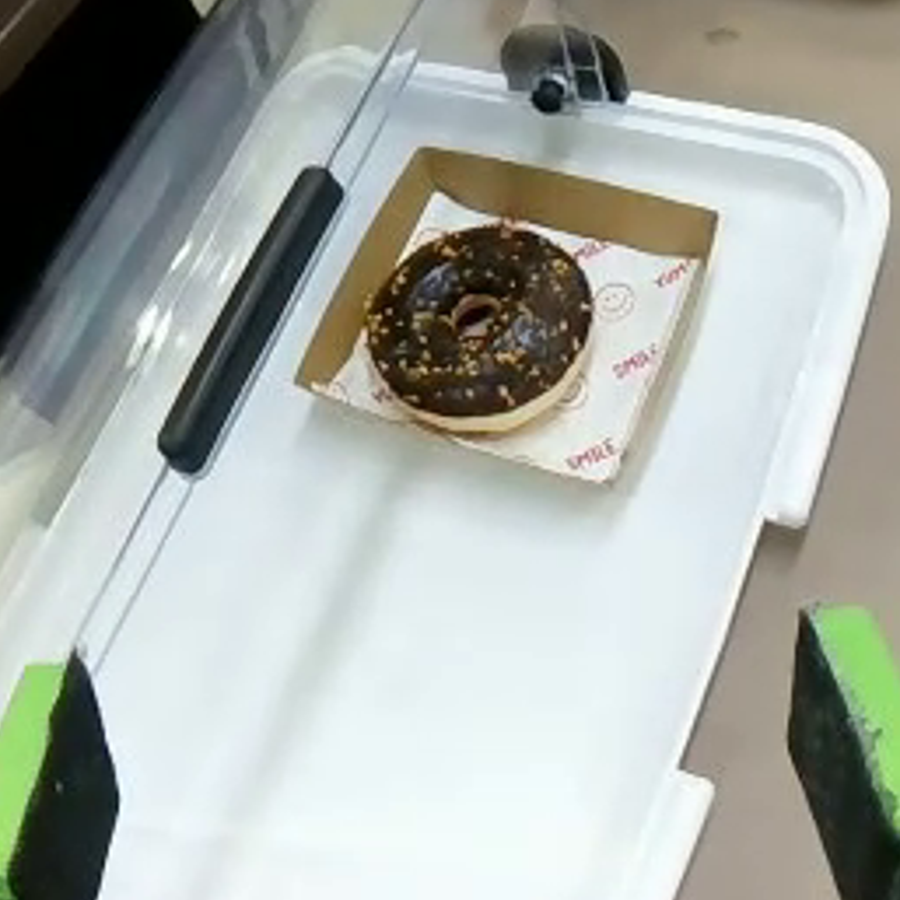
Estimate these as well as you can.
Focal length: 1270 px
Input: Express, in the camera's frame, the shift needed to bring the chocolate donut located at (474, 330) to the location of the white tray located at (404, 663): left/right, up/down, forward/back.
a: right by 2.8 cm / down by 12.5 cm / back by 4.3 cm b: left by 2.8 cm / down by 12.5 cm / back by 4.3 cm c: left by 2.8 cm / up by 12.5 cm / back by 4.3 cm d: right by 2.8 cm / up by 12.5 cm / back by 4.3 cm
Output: b: left by 2.8 cm / down by 12.5 cm / back by 4.3 cm
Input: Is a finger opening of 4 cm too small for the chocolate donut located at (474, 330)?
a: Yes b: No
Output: a: Yes
